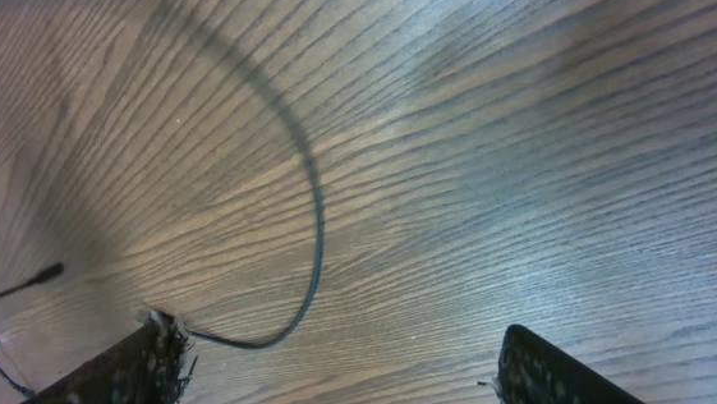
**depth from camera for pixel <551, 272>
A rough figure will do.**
It's roughly 22 centimeters from the lens.

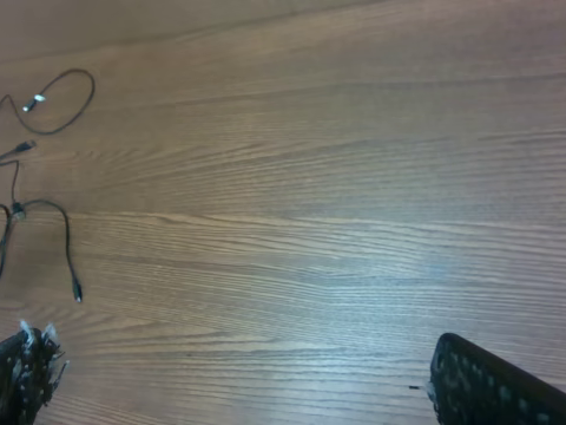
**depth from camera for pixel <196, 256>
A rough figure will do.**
It's roughly 56 centimeters from the lens.

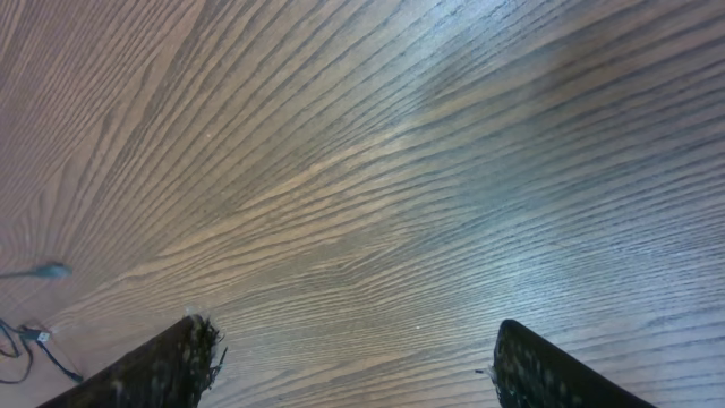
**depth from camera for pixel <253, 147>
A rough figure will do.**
It's roughly 26 centimeters from the lens.

